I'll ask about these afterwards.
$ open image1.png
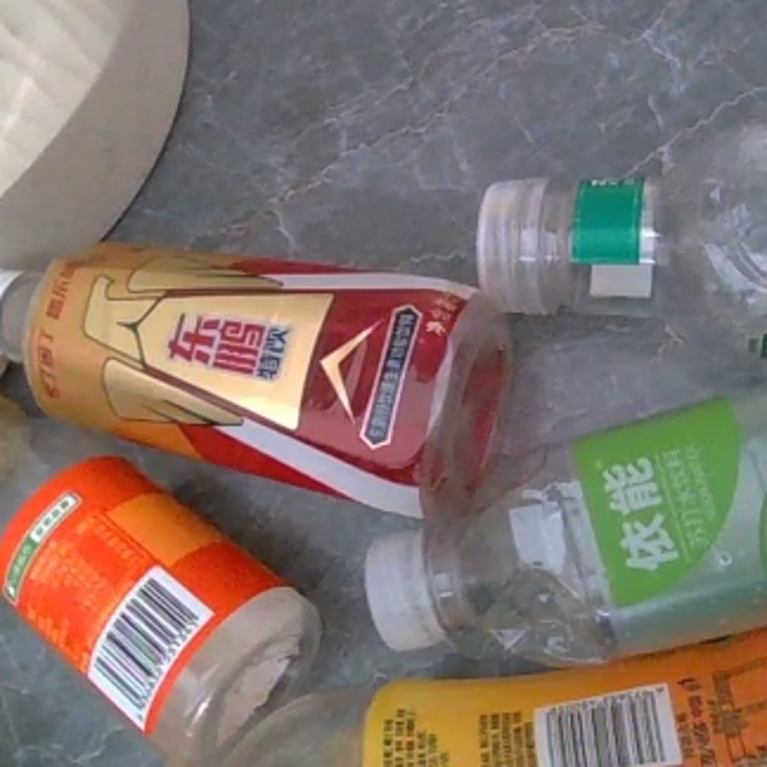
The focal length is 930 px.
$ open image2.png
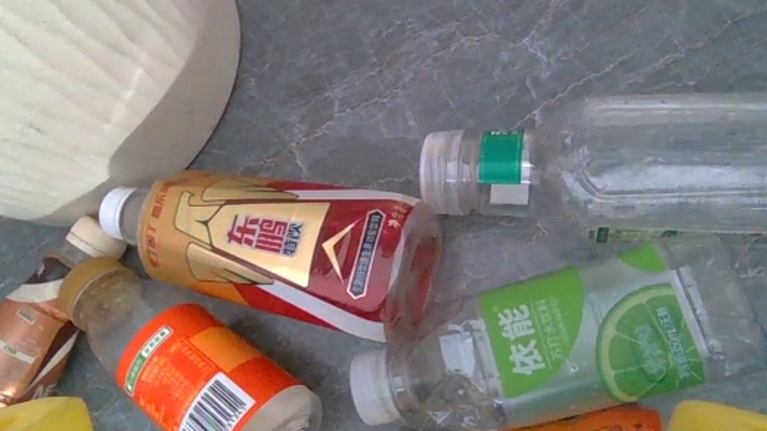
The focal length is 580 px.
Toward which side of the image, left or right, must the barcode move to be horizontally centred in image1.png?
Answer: right
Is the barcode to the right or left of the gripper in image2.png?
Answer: left
